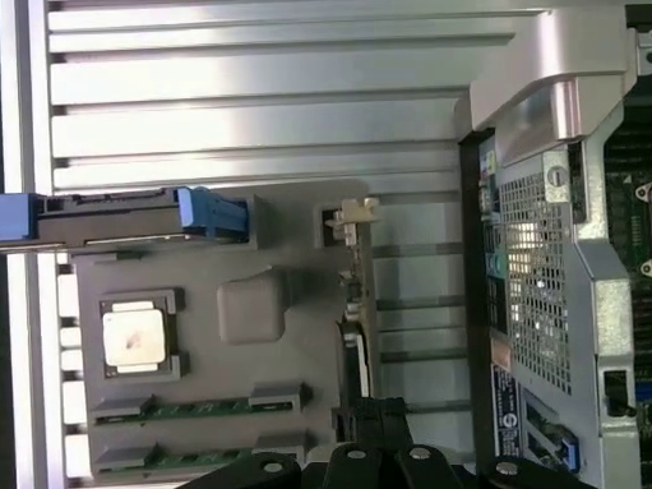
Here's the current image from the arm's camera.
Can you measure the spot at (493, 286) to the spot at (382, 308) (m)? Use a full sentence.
distance from the spot at (493, 286) to the spot at (382, 308) is roughly 0.084 m
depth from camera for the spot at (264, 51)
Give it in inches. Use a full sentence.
From the lens, the spot at (264, 51) is about 15.0 in away.
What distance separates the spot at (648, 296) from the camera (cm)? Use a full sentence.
Along the camera's viewing axis, the spot at (648, 296) is 35.5 cm out.
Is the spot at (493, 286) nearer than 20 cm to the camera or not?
no
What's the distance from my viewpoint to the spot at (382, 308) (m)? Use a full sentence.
The spot at (382, 308) is at a depth of 0.380 m.
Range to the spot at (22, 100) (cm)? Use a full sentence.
The spot at (22, 100) lies at roughly 38.8 cm from the camera.
